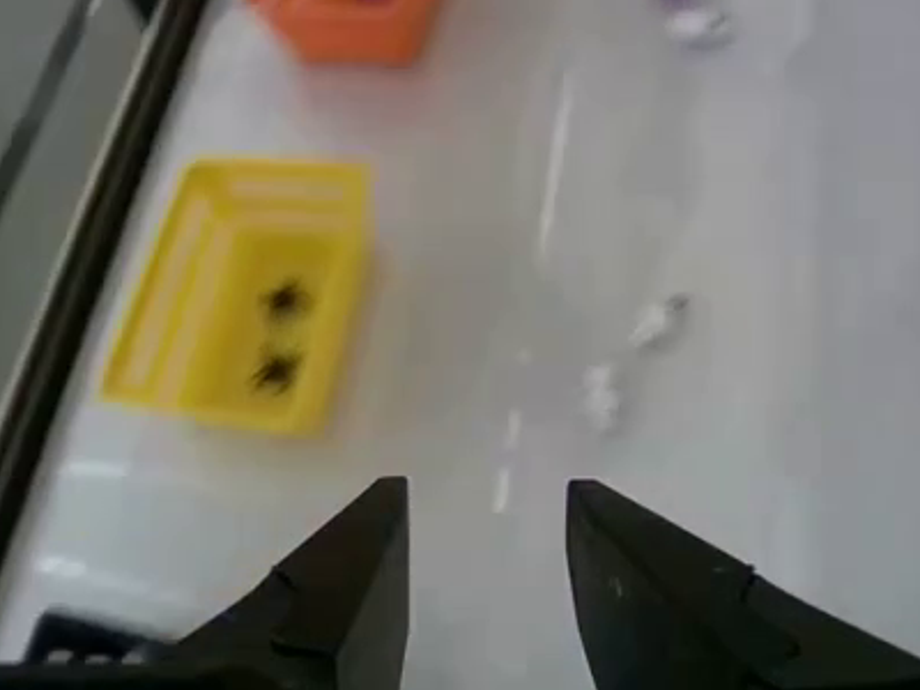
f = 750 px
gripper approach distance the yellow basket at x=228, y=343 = 31.7 cm
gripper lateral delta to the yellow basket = 12.4 cm left
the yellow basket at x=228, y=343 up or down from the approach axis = down
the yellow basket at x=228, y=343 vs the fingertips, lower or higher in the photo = higher
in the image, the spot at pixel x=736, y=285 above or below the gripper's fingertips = above
